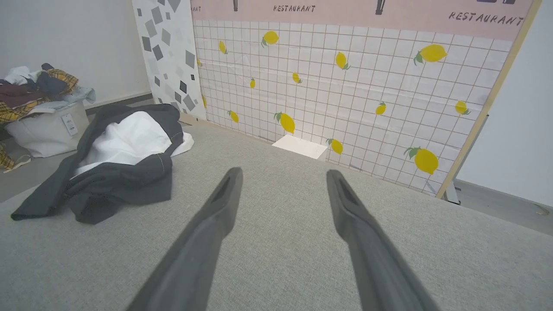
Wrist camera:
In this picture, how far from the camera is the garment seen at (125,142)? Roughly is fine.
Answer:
roughly 39 cm
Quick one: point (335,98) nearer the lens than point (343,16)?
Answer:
no
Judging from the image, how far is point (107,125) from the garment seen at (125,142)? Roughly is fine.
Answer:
roughly 7 cm
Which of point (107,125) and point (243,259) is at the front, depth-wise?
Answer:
point (243,259)
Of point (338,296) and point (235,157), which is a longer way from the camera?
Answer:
point (235,157)
